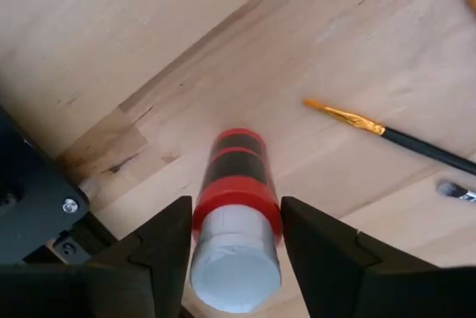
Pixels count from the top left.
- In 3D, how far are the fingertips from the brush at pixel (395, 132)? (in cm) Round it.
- 11 centimeters
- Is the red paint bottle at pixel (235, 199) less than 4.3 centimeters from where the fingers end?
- yes
